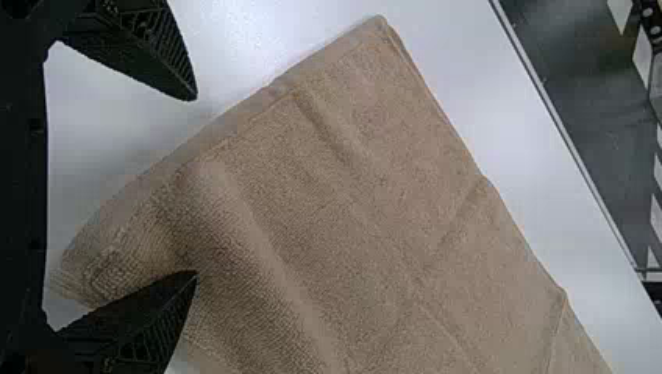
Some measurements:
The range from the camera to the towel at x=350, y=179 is 10.3 in.
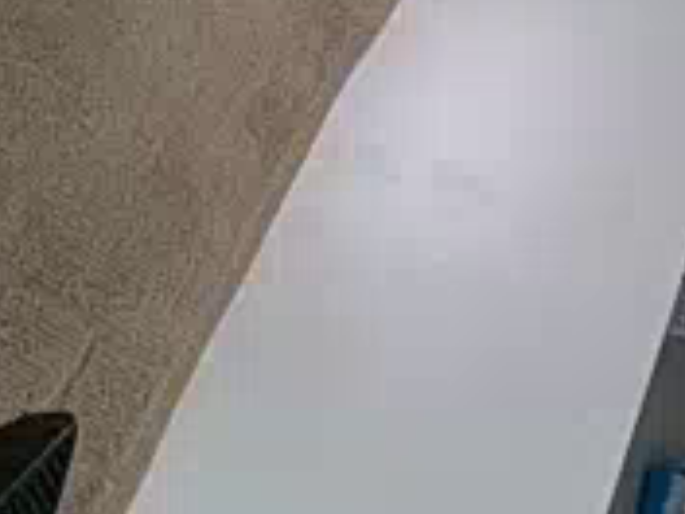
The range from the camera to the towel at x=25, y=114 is 8.8 in.
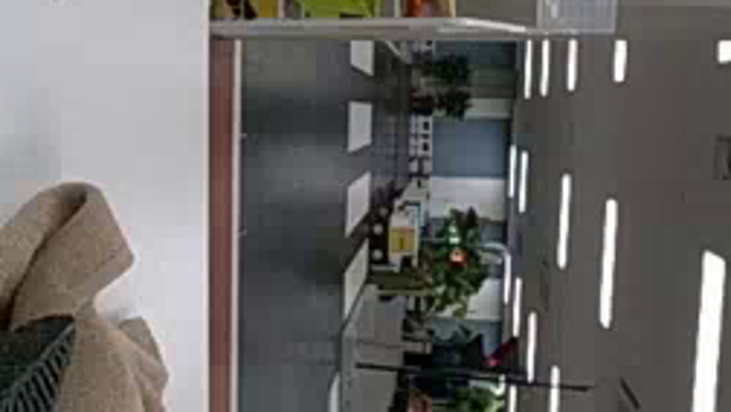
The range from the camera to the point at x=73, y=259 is 13.7 in.
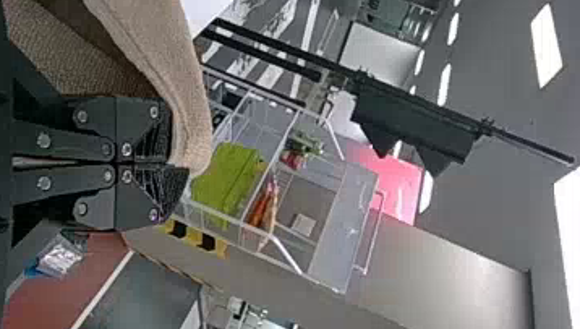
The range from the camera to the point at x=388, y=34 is 407.6 in.
